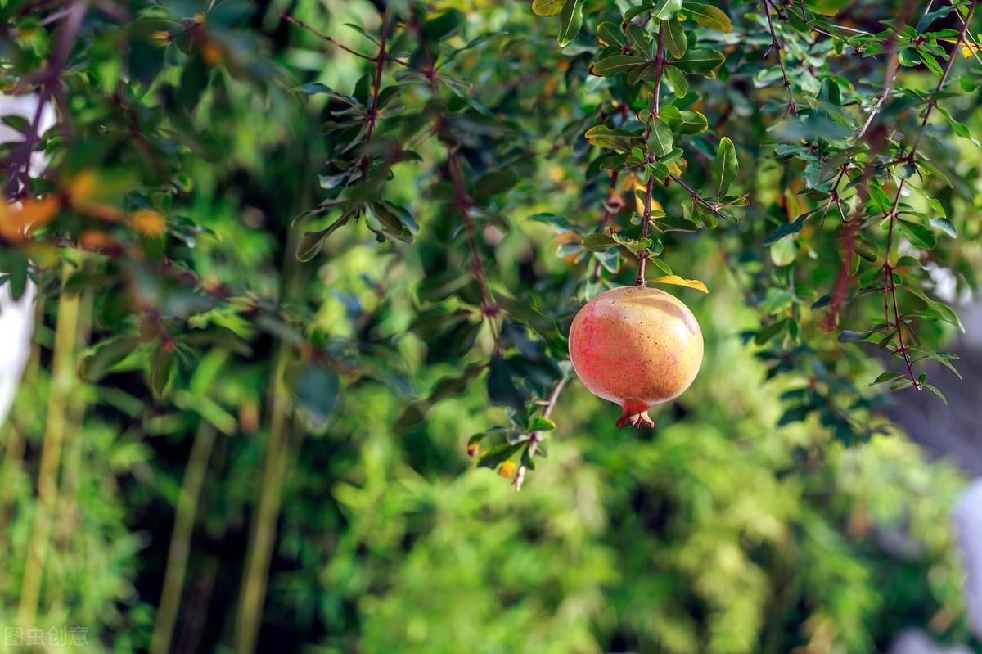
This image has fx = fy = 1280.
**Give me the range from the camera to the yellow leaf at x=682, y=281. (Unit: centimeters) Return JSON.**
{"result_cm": 83.1}

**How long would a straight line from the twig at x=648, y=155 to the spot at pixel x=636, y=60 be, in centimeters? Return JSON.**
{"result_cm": 6.6}

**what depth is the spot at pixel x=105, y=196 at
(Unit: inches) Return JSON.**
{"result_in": 24.6}

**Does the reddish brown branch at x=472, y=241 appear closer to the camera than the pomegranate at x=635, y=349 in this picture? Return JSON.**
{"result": false}

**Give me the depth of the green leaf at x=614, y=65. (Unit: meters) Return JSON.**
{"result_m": 0.848}

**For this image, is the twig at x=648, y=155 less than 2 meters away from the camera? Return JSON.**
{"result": true}

